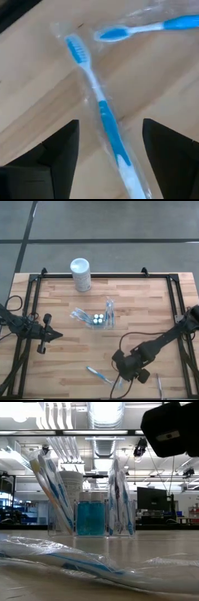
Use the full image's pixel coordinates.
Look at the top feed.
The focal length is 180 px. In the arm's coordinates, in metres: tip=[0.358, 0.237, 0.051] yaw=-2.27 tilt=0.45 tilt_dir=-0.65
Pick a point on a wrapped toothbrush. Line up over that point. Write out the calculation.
Wrapped toothbrush: pixel (104, 113)
Going straight down, the gripper lands at: (110, 123)
Offset right in the picture ≈ -0.006 m
Offset up in the picture ≈ 0.010 m
Picture right, in the arm's axes = (cos(yaw), sin(yaw)) = (cos(-2.27), sin(-2.27)) = (-0.644, -0.765)
Picture up, in the arm's axes = (-sin(yaw), cos(yaw)) = (0.765, -0.644)
Move = offset right · picture right + offset up · picture up = -0.006 · (-0.644, -0.765) + 0.010 · (0.765, -0.644) = (0.012, -0.002) m
Target = tip + move = (0.358, 0.237) + (0.012, -0.002) = (0.370, 0.235) m
Distance to move = √(0.012² + (-0.002)²) = 0.012 m
Lined up before moving (within 0.02 m)? 0.012 < 0.02, so yes
